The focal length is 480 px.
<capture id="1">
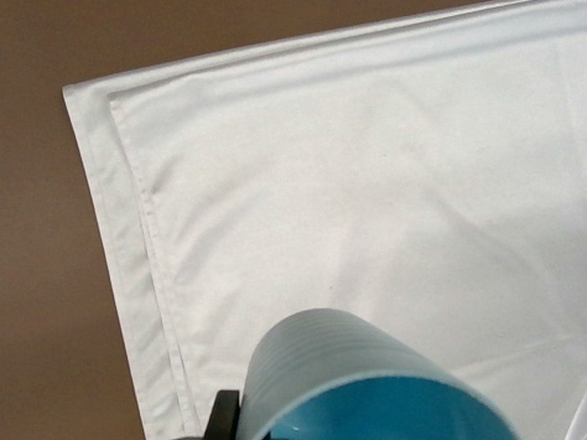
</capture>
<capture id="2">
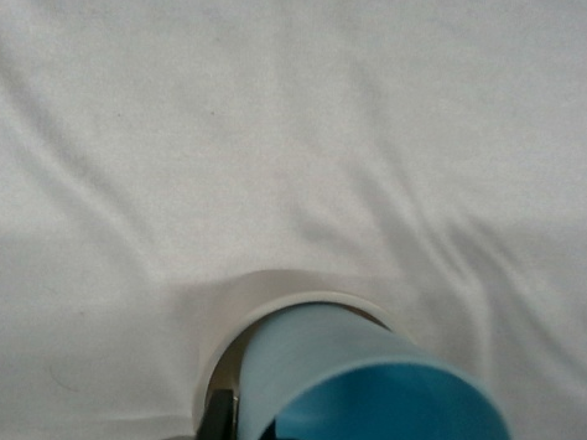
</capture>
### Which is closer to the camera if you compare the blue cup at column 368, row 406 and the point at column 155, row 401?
blue cup at column 368, row 406

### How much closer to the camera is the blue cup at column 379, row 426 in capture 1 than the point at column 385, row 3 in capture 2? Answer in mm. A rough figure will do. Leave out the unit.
87

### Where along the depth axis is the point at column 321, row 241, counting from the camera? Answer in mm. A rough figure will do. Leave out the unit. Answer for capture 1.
480

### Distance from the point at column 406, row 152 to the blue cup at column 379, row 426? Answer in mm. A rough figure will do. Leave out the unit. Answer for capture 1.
347

